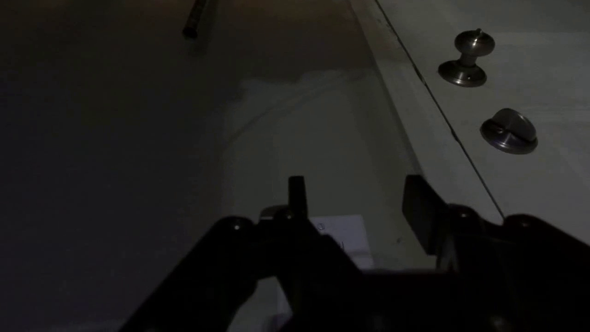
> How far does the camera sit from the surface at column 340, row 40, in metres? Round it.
0.57 meters
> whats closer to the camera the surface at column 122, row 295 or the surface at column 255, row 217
the surface at column 122, row 295
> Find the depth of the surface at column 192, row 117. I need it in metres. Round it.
0.41 meters
